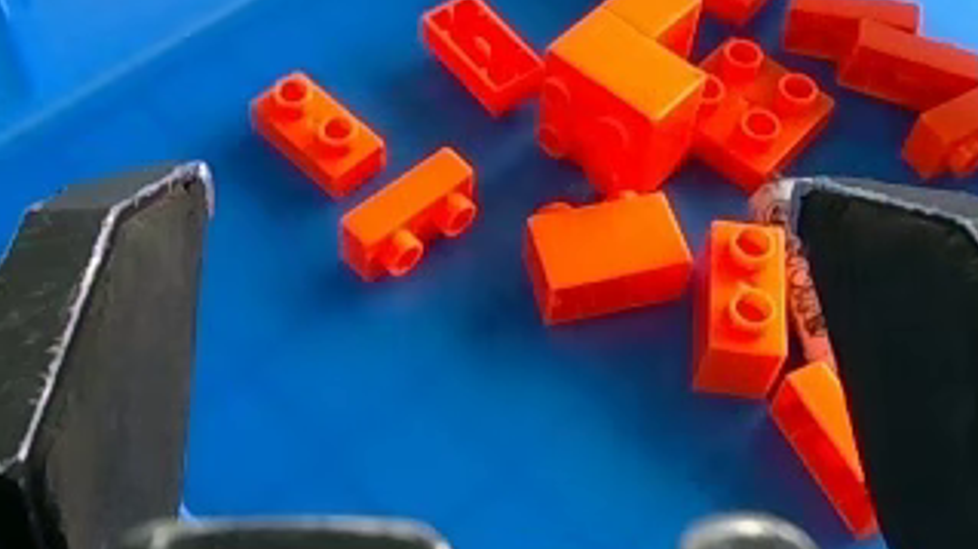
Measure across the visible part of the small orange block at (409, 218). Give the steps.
Real size ≈ 3.3 cm
Edge pixels: (348, 263), (474, 171)
Size in pixels = √((474 − 348)² + (263 − 171)²) = 156 px
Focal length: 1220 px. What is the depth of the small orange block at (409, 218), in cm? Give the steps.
Depth = focal length × real size ÷ size in pixels = 1220 × 3.3 ÷ 156 = 25.8 cm
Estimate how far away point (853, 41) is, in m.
0.288
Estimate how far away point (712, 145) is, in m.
0.274
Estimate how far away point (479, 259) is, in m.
0.263
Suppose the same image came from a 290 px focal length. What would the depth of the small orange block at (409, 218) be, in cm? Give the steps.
Depth = focal length × real size ÷ size in pixels = 290 × 3.3 ÷ 156 = 6.1 cm
